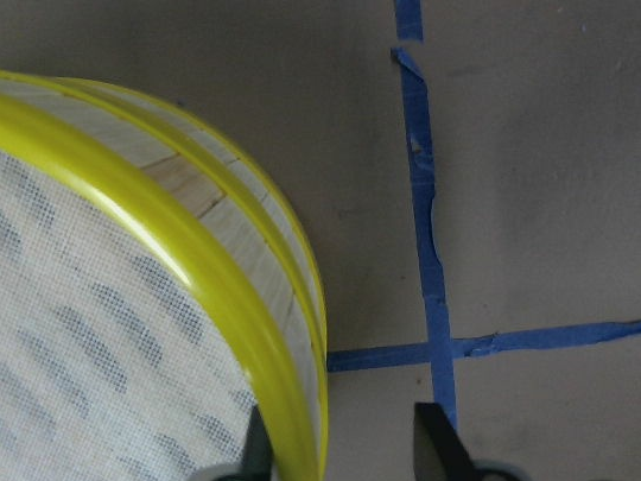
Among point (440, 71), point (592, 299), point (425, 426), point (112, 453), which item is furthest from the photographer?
point (592, 299)

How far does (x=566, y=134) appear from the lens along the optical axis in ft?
0.740

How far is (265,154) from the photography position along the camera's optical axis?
0.230 metres

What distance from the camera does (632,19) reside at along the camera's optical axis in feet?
0.704

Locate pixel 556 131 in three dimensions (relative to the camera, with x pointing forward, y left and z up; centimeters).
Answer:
(22.5, -9.5, 4.4)

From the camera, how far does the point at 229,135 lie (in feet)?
0.750

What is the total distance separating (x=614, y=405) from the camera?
0.254 m

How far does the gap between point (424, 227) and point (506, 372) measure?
0.253ft

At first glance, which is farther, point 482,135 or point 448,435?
point 482,135

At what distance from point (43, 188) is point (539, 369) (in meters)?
0.214

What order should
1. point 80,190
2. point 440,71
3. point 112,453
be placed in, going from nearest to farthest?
point 80,190 → point 112,453 → point 440,71

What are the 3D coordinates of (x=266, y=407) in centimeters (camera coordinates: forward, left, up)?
(13.2, 1.3, -4.0)

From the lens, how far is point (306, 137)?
228mm

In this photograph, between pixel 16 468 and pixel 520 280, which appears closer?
pixel 16 468

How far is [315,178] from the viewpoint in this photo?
23.2cm

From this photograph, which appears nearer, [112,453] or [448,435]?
[448,435]

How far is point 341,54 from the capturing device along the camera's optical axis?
0.722ft

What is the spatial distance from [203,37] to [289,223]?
0.269 feet

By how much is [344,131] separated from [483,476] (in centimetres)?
14.8

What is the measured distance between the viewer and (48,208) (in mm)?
151

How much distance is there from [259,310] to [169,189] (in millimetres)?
36

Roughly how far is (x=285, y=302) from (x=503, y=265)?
0.124 metres

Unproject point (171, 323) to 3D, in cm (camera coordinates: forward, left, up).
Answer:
(15.9, 4.3, -2.4)
